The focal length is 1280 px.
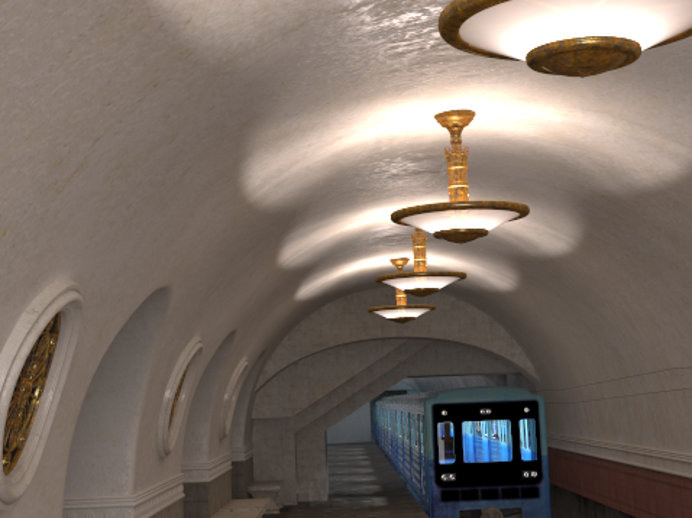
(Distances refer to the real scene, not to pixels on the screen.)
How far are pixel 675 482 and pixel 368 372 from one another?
10.9 m

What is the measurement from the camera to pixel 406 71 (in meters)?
7.95

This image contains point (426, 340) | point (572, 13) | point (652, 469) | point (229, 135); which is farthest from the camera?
point (426, 340)

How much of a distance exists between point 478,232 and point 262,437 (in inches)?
649

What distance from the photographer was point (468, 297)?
22.8 meters

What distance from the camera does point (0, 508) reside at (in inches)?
254

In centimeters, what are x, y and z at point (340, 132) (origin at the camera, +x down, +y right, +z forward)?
(-91, -4, 917)

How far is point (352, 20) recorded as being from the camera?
6.55 m

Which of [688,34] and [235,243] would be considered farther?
[235,243]

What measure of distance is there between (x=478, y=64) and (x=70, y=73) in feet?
12.3

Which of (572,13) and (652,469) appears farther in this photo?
(652,469)

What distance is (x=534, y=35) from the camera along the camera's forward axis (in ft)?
14.3

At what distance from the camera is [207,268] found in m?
10.7

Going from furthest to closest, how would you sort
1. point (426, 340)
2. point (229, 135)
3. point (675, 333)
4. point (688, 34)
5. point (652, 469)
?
point (426, 340), point (652, 469), point (675, 333), point (229, 135), point (688, 34)

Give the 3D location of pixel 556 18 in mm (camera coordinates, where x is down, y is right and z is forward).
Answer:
(-801, 699, 4252)

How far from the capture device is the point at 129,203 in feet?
22.9

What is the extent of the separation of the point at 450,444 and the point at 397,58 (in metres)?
16.1

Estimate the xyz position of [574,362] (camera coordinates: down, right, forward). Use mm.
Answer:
(1562, 3446, 19464)

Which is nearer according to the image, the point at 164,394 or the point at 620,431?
the point at 164,394

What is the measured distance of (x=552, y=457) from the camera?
23.7 m

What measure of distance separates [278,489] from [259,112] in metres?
16.4

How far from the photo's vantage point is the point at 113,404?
35.7ft

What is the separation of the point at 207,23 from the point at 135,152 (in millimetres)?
1080
